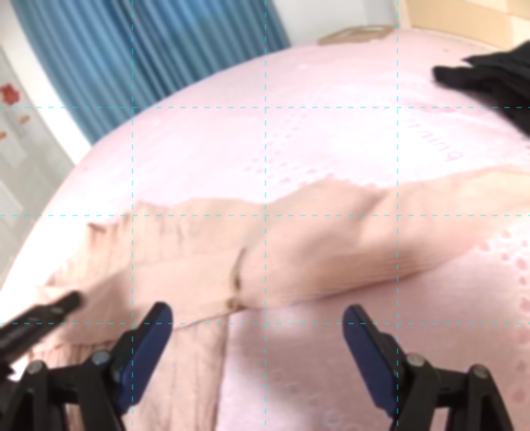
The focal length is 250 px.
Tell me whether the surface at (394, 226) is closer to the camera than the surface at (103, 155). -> yes
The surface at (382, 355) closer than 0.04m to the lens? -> no
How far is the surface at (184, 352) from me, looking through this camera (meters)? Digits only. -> 0.173
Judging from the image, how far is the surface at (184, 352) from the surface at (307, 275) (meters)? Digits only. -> 0.116
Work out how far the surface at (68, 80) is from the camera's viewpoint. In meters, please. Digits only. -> 1.435
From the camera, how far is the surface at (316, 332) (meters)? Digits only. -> 0.165
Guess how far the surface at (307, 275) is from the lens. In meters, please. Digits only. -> 0.190
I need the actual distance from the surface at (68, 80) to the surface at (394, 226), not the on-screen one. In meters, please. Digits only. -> 2.460
